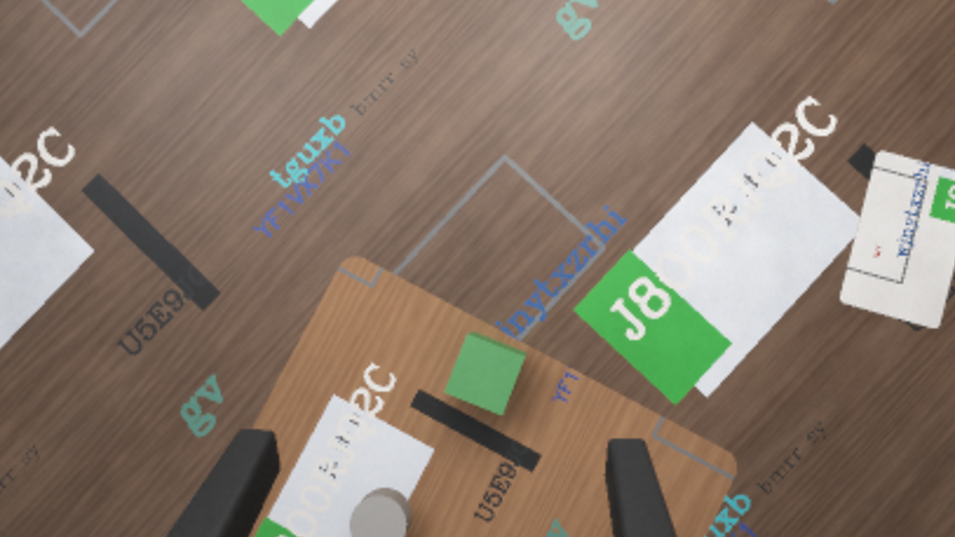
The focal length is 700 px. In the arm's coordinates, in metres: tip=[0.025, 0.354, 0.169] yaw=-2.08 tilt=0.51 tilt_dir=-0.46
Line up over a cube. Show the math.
Cube: pixel (484, 371)
Spot straight below the gripper: (501, 364)
Offset right in the picture ≈ -0.009 m
Offset up in the picture ≈ -0.004 m
Picture right, in the arm's axes = (cos(yaw), sin(yaw)) = (cos(-2.08), sin(-2.08)) = (-0.487, -0.873)
Picture up, in the arm's axes = (-sin(yaw), cos(yaw)) = (0.873, -0.487)
Move = offset right × picture right + offset up × picture up = -0.009 × (-0.487, -0.873) + (-0.004) × (0.873, -0.487) = (0.001, 0.010) m
New position = tip + move = (0.025, 0.354) + (0.001, 0.010) = (0.026, 0.364) m
Length of the move = √(0.001² + 0.010²) = 0.010 m
Lined up to begin with (within 0.02 m)? 0.010 < 0.02, so yes
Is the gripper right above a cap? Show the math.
Cap: pixel (381, 521)
Spot straight below the gripper: (501, 364)
Offset right in the picture ≈ -0.061 m
Offset up in the picture ≈ -0.083 m
Picture right, in the arm's axes = (cos(yaw), sin(yaw)) = (cos(-2.08), sin(-2.08)) = (-0.487, -0.873)
Picture up, in the arm's axes = (-sin(yaw), cos(yaw)) = (0.873, -0.487)
Move = offset right × picture right + offset up × picture up = -0.061 × (-0.487, -0.873) + (-0.083) × (0.873, -0.487) = (-0.043, 0.094) m
New position = tip + move = (0.025, 0.354) + (-0.043, 0.094) = (-0.018, 0.448) m
Length of the move = √((-0.043)² + 0.094²) = 0.103 m
Lined up (within 0.02 m)? 0.103 ≥ 0.02, so no
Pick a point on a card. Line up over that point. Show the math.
Card: pixel (906, 240)
Spot straight below the gripper: (501, 364)
Offset right in the picture ≈ 0.215 m
Offset up in the picture ≈ 0.068 m
Picture right, in the arm's axes = (cos(yaw), sin(yaw)) = (cos(-2.08), sin(-2.08)) = (-0.487, -0.873)
Picture up, in the arm's axes = (-sin(yaw), cos(yaw)) = (0.873, -0.487)
Move = offset right × picture right + offset up × picture up = 0.215 × (-0.487, -0.873) + 0.068 × (0.873, -0.487) = (-0.045, -0.221) m
New position = tip + move = (0.025, 0.354) + (-0.045, -0.221) = (-0.020, 0.133) m
Length of the move = √((-0.045)² + (-0.221)²) = 0.226 m
Lined up to begin with (within 0.02 m)? 0.226 ≥ 0.02, so no
